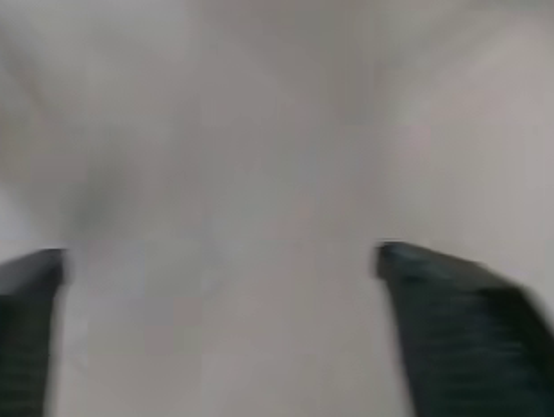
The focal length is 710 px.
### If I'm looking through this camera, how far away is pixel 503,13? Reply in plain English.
The distance between the lens and pixel 503,13 is 0.187 meters.

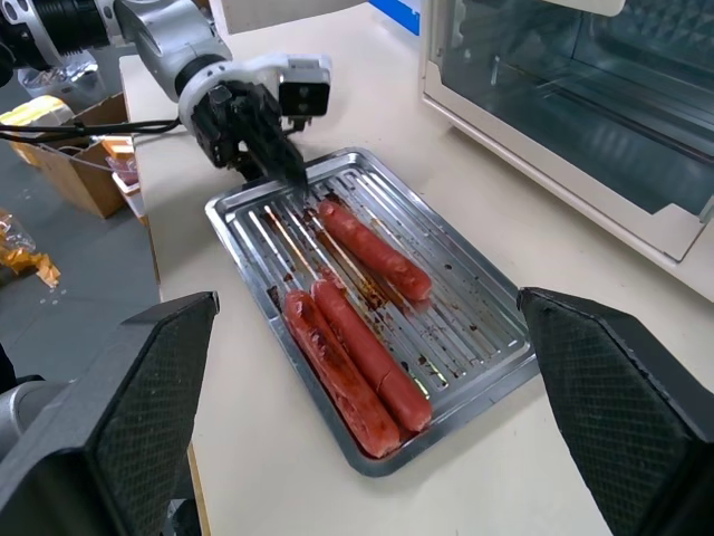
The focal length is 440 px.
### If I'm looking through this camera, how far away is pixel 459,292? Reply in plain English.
The distance between the lens and pixel 459,292 is 0.293 meters.

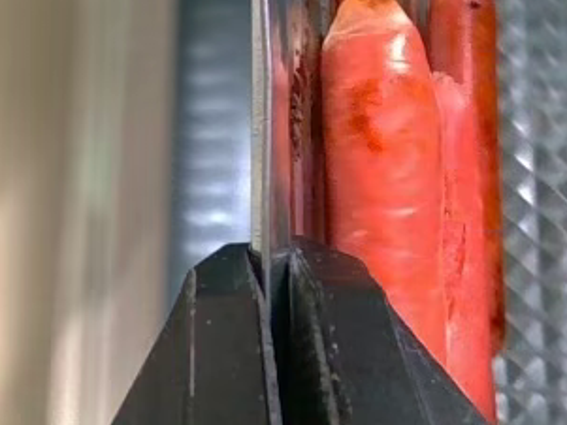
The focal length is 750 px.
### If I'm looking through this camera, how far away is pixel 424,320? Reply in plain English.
The distance between the lens and pixel 424,320 is 0.112 meters.

